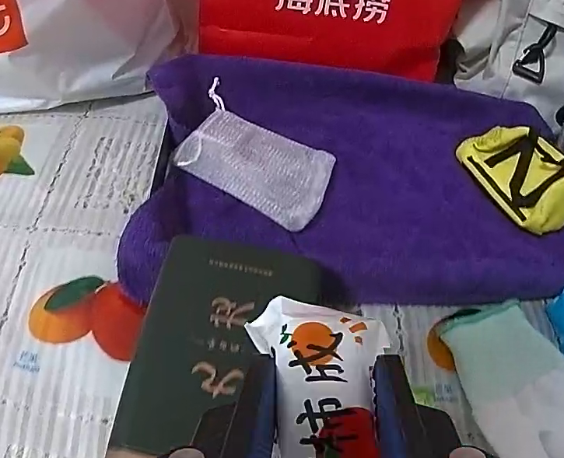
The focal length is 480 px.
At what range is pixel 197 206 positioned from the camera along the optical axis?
0.317m

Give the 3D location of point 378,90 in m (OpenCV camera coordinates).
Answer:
(0.084, -0.124, 0.408)

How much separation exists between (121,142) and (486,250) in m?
0.292

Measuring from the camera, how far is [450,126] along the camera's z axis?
420 mm

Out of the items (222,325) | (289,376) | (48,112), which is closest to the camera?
(289,376)

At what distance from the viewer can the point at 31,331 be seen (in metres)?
0.254

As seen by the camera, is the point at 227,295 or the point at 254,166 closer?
the point at 227,295

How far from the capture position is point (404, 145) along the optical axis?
0.394 metres

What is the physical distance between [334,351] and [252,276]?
0.352 ft

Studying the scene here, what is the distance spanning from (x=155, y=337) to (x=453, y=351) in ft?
0.579

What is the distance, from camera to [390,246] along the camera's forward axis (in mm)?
320

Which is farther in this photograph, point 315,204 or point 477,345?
point 315,204

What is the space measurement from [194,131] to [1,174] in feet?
0.518

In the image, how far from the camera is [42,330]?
10.06 inches

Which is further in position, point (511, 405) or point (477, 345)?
point (477, 345)

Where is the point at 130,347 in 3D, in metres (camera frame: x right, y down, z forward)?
(-0.087, 0.066, 0.257)

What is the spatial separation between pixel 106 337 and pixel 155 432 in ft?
0.336

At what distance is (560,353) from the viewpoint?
0.849ft

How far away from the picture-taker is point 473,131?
0.418m

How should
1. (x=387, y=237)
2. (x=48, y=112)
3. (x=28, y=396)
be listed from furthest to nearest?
(x=48, y=112) → (x=387, y=237) → (x=28, y=396)

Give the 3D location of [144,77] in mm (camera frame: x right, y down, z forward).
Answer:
(-118, -129, 382)

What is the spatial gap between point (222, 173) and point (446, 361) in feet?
0.624

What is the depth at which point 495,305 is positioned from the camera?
29.5cm
